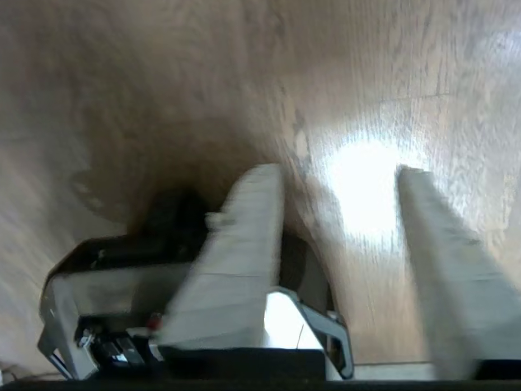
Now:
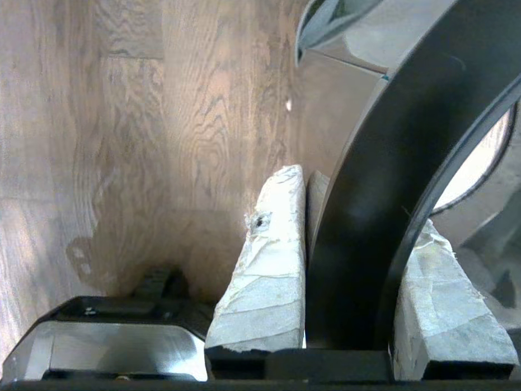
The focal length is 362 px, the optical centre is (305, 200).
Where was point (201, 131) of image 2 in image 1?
[170, 18]
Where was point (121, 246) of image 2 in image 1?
[123, 174]
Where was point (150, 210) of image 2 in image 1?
[141, 129]
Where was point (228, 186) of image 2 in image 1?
[222, 85]
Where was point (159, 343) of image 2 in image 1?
[180, 281]
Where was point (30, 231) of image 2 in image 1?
[24, 173]
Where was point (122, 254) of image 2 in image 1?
[127, 182]
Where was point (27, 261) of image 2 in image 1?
[36, 204]
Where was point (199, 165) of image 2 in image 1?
[180, 64]
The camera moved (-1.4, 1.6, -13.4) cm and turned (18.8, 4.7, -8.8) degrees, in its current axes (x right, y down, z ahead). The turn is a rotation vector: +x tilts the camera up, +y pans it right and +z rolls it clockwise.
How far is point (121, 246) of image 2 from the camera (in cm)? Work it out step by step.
Same point in image 1: (123, 174)
Lens distortion: small
With the camera's turn undone = (123, 174) rotated by (-18.8, -4.7, 8.8) degrees = (77, 264)
Shift in x = 77 - 121 = -44 px
Pixels from centre = 77 - 305 = -228 px
Depth = (focal length * move right - pixels from centre * move ahead) / shift = (362 * (-1.4) - (-228) * (-13.4)) / (-44) = (-506.8 - 3055.2) / (-44) = -3562 / (-44) = 81.0 cm
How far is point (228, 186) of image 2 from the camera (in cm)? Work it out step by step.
Same point in image 1: (222, 85)
Lens distortion: small
With the camera's turn undone = (222, 85) rotated by (-18.8, -4.7, 8.8) degrees = (204, 193)
Shift in x = 204 - 228 = -24 px
Pixels from centre = 204 - 305 = -101 px
Depth = (focal length * move right - pixels from centre * move ahead) / shift = (362 * (-1.4) - (-101) * (-13.4)) / (-24) = (-506.8 - 1353.4) / (-24) = -1860.2 / (-24) = 77.5 cm
